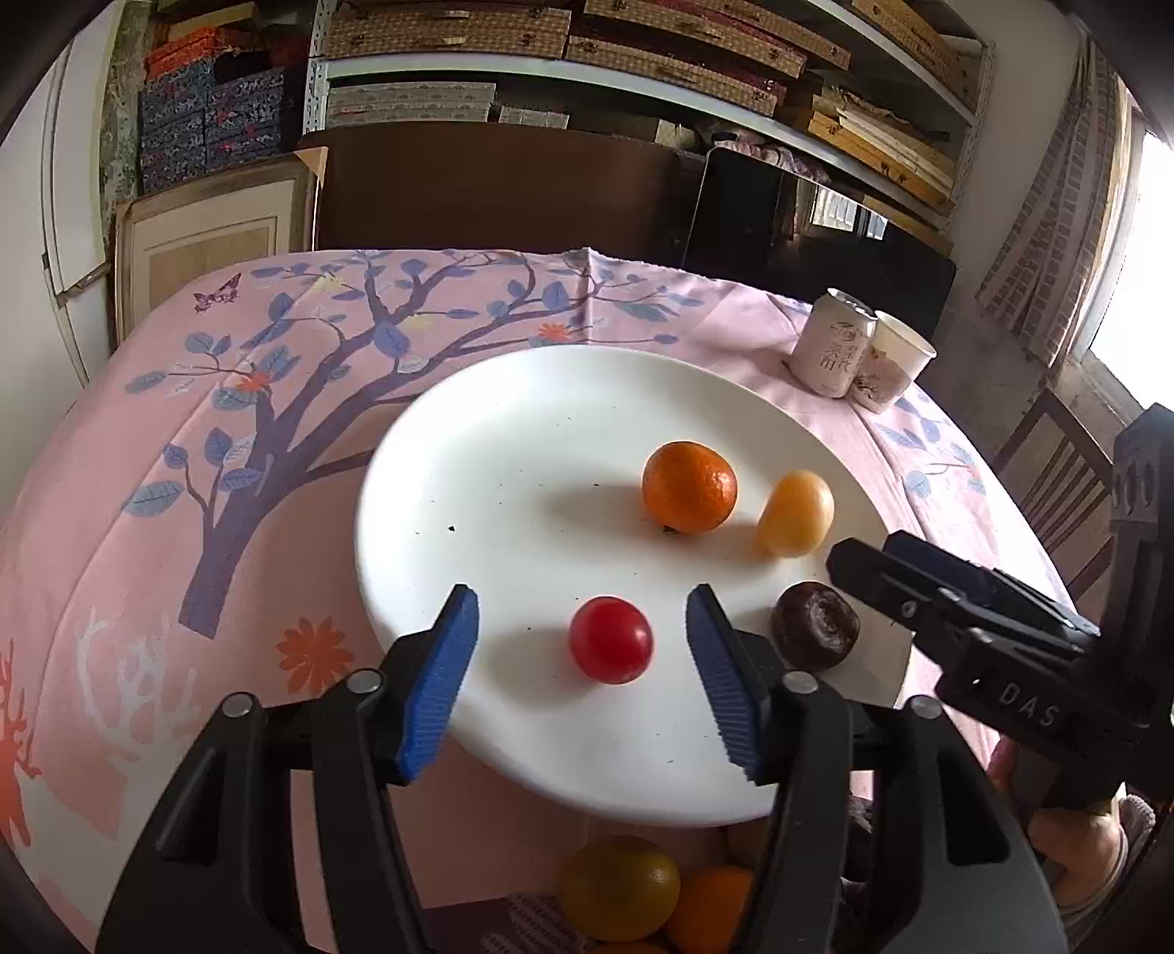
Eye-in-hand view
From the viewpoint of someone looking back toward the camera, is the dark brown fruit located at (813, 621) left of the small red fruit located at (609, 630)? yes
If a robot wrongly reported which side of the small red fruit located at (609, 630) the dark brown fruit located at (813, 621) is on, what did it report, right or left? left
